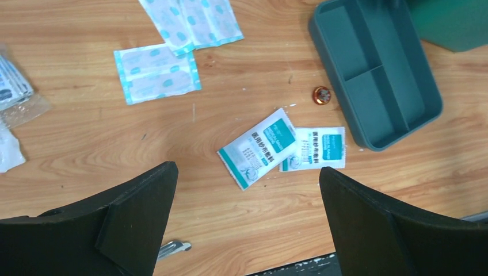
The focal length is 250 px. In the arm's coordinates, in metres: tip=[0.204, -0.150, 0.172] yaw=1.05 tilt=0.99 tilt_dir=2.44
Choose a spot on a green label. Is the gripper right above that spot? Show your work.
Green label: pixel (278, 134)
Where the gripper would land: (213, 166)
Gap right in the image ≈ 0.082 m
Gap up in the image ≈ 0.042 m
Image right, in the arm's axes = (cos(yaw), sin(yaw)) = (cos(1.05), sin(1.05)) = (0.498, 0.867)
Image up, in the arm's axes = (-sin(yaw), cos(yaw)) = (-0.867, 0.498)
Move = gap right * image right + gap up * image up = 0.082 * (0.498, 0.867) + 0.042 * (-0.867, 0.498) = (0.004, 0.092) m
Target = tip + move = (0.204, -0.150) + (0.004, 0.092) = (0.208, -0.058) m
Distance to move = sqrt(0.004^2 + 0.092^2) = 0.092 m
Lined up (within 0.02 m)? 0.092 >= 0.02, so no
